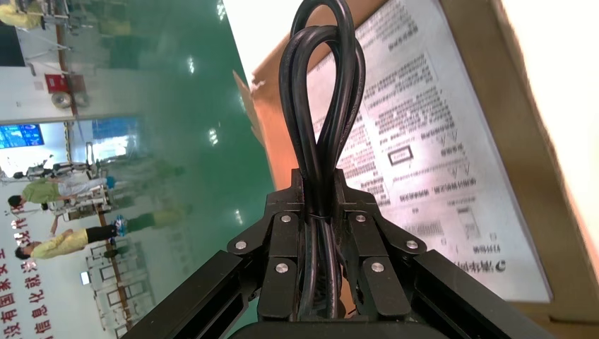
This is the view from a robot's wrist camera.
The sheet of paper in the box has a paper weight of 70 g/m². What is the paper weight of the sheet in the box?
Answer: The sheet's paper weight is 70 g/m².
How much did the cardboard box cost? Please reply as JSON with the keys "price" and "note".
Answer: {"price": null, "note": "The photo can't show what the box cost."}
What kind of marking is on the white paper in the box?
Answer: Printed dark text
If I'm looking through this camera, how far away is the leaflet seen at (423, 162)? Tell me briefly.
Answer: 21.6 cm.
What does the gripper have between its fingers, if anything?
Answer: A looped black cable
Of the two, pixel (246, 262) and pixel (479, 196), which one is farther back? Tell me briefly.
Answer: Pixel (479, 196) is farther.
